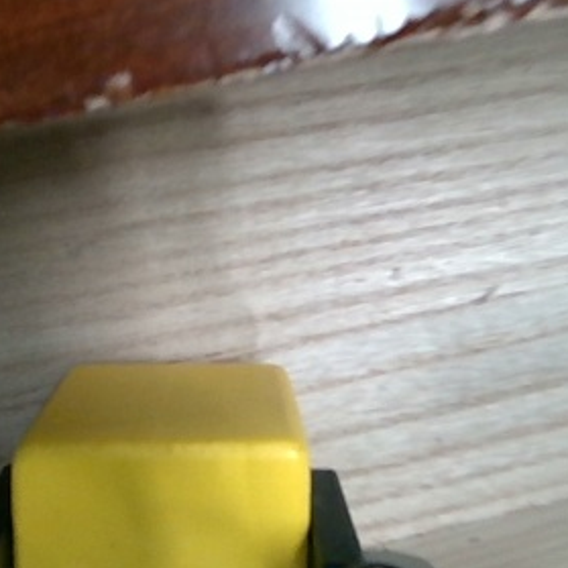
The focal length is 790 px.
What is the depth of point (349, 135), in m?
0.186
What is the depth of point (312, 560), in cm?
13.0
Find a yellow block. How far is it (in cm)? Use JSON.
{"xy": [161, 475], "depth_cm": 12.9}
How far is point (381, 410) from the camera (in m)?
0.193
